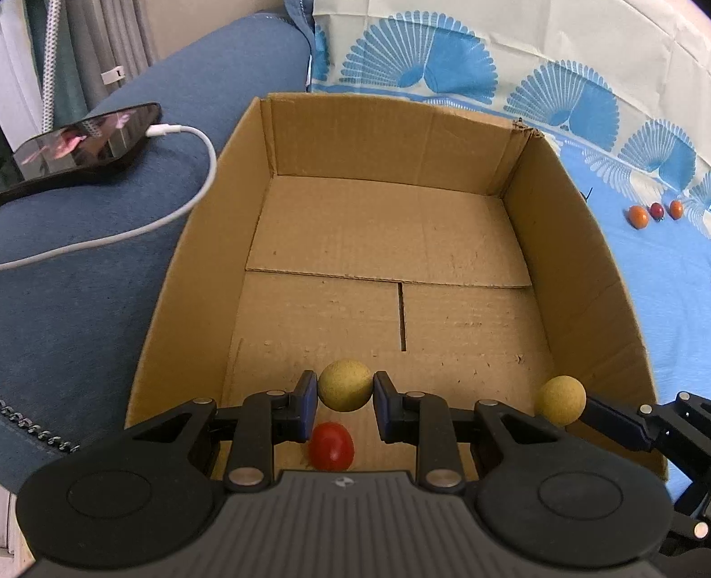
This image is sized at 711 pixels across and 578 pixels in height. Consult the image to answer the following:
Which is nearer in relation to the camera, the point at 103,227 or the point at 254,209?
the point at 103,227

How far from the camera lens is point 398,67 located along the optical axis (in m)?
0.48

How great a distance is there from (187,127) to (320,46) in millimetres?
421

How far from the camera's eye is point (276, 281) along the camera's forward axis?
28.0 cm

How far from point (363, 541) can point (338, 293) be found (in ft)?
0.79

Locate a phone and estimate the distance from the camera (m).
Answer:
(81,145), 0.155 m

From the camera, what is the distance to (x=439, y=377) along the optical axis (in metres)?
0.24

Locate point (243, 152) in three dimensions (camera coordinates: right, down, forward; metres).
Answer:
(-0.091, -0.113, 0.249)

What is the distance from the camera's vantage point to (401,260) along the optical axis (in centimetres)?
30.2

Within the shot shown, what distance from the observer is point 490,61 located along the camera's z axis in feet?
1.47

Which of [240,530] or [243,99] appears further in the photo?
[243,99]

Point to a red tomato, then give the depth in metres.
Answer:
(331, 446), 0.186 metres

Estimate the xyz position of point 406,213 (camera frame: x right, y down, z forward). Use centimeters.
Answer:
(5.3, -7.8, 33.5)

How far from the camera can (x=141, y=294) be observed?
0.16m

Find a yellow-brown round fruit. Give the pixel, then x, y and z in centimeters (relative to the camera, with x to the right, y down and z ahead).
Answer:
(346,386), at (-0.4, 4.0, 13.4)

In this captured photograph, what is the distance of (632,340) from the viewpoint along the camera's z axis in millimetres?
160

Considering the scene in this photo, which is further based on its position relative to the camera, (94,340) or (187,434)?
(94,340)

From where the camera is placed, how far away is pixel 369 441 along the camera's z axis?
21.4 cm

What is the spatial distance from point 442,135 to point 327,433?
0.29 metres

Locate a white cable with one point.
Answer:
(176, 213)

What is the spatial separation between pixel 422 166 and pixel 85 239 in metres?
0.31

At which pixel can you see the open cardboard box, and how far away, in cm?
(392, 132), 30.7 cm
